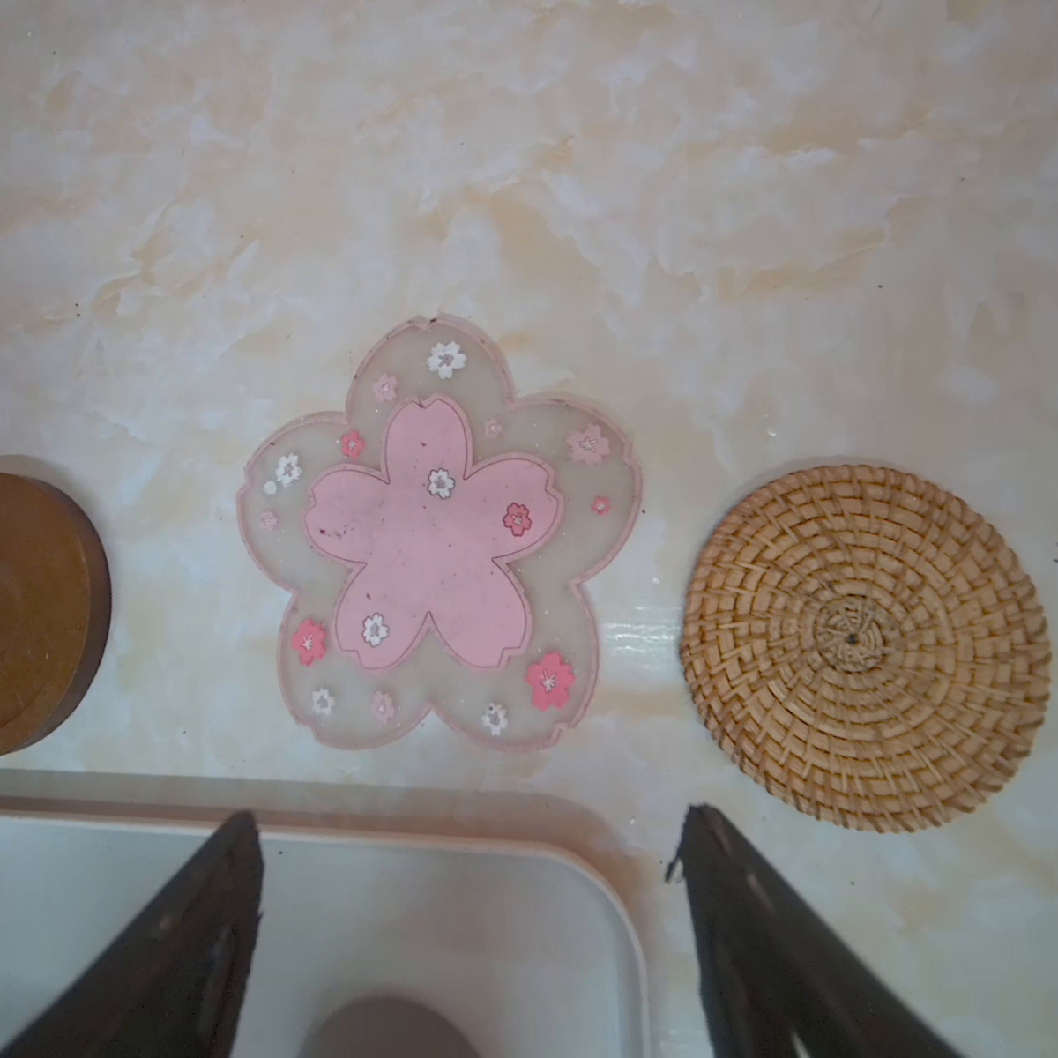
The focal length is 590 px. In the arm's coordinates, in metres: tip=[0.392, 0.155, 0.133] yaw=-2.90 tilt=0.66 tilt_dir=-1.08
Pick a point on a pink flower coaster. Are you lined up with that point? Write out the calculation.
Pink flower coaster: at (435, 512)
Going straight down, the gripper lands at: (525, 717)
Offset right in the image ≈ -0.031 m
Offset up in the image ≈ 0.070 m
Image right, in the arm's axes = (cos(yaw), sin(yaw)) = (cos(-2.90), sin(-2.90)) = (-0.971, -0.239)
Image up, in the arm's axes = (-sin(yaw), cos(yaw)) = (0.239, -0.971)
Move = offset right * image right + offset up * image up = -0.031 * (-0.971, -0.239) + 0.070 * (0.239, -0.971) = (0.047, -0.061) m
Goal = tip + move = (0.392, 0.155) + (0.047, -0.061) = (0.439, 0.094) m
Distance to move = sqrt(0.047^2 + (-0.061)^2) = 0.077 m
Lined up (within 0.02 m)? 0.077 >= 0.02, so no
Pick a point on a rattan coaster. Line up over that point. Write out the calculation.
Rattan coaster: at (864, 651)
Going straight down, the gripper lands at: (525, 717)
Offset right in the image ≈ 0.109 m
Offset up in the image ≈ 0.021 m
Image right, in the arm's axes = (cos(yaw), sin(yaw)) = (cos(-2.90), sin(-2.90)) = (-0.971, -0.239)
Image up, in the arm's axes = (-sin(yaw), cos(yaw)) = (0.239, -0.971)
Move = offset right * image right + offset up * image up = 0.109 * (-0.971, -0.239) + 0.021 * (0.239, -0.971) = (-0.101, -0.046) m
Goal = tip + move = (0.392, 0.155) + (-0.101, -0.046) = (0.291, 0.109) m
Distance to move = sqrt((-0.101)^2 + (-0.046)^2) = 0.111 m
Lined up to begin with (within 0.02 m)? 0.111 >= 0.02, so no
